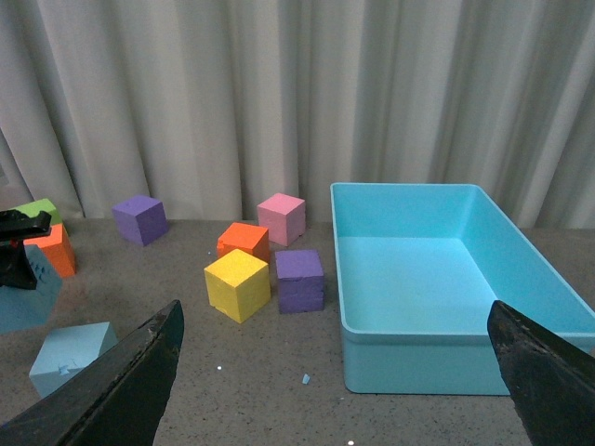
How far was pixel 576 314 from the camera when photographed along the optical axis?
35.9 centimetres

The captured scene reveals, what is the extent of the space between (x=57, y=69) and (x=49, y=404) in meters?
0.64

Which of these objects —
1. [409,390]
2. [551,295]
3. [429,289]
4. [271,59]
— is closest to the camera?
[409,390]

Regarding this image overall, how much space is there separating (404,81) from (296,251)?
13.84 inches

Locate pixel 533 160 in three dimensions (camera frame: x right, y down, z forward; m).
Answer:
(0.417, -0.119, 0.652)

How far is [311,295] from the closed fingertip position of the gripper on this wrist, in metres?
0.38

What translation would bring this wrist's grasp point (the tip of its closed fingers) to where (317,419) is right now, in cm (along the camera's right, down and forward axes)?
(1.1, 16.5, 25.8)

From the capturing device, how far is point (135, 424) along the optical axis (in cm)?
7.6

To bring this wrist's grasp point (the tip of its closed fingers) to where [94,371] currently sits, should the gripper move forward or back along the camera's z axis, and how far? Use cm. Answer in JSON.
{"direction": "back", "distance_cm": 2.9}

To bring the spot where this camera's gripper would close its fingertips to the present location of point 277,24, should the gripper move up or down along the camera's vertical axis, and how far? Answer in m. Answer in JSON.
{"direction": "up", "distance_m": 0.318}

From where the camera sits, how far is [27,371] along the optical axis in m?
0.41

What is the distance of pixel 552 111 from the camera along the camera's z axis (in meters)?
0.61

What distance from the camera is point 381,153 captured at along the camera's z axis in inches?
27.13

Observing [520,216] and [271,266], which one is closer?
[271,266]

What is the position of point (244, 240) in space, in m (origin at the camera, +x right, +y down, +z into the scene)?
(-0.076, 0.018, 0.533)

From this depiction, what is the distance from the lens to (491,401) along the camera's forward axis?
0.37 metres

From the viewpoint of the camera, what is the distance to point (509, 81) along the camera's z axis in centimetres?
57.7

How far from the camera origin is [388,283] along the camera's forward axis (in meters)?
0.54

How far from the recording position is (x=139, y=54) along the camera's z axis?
0.59 m

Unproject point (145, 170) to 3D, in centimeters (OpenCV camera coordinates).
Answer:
(-28.3, -10.6, 68.5)

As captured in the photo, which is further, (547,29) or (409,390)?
(547,29)

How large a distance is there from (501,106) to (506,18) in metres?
0.13

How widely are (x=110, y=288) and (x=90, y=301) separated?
3.2 centimetres

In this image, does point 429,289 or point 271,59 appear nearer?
point 429,289

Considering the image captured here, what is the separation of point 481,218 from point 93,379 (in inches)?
23.65

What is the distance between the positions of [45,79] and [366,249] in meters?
0.60

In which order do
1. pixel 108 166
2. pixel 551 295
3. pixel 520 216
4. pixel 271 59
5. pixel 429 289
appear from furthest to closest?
pixel 520 216
pixel 108 166
pixel 271 59
pixel 429 289
pixel 551 295
